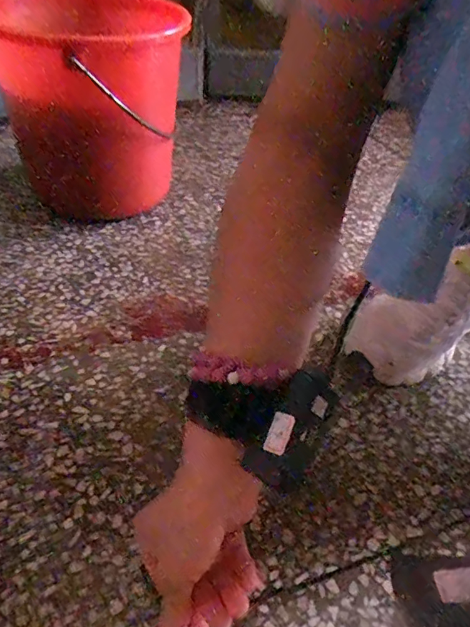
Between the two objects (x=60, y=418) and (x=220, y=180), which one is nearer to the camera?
(x=60, y=418)

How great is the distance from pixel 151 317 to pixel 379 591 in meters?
0.364

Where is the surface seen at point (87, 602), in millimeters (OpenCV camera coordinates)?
(-111, 217, 352)

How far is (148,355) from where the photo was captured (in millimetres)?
534

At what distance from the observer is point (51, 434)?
44.7cm

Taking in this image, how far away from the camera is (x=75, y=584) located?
14.15 inches

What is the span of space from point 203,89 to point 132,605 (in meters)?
1.014

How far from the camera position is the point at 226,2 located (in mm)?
1051

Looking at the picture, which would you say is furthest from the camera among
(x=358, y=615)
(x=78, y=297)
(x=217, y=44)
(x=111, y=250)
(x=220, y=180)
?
(x=217, y=44)

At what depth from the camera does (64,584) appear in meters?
0.358

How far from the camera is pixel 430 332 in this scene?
536 millimetres

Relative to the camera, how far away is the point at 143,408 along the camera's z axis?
18.95 inches

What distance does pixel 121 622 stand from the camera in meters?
0.345

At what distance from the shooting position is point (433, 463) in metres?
0.471

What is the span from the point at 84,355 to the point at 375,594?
360mm

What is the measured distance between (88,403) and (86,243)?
28.1cm

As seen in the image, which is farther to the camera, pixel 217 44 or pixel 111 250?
pixel 217 44

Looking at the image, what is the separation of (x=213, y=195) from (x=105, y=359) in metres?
0.390

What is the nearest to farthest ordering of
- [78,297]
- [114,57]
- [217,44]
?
[114,57] → [78,297] → [217,44]

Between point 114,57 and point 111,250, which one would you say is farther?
point 111,250

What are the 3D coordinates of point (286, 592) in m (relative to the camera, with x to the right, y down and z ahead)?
(0.040, 0.218, 0.372)

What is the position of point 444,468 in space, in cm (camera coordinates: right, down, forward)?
(20.2, 15.0, 46.6)
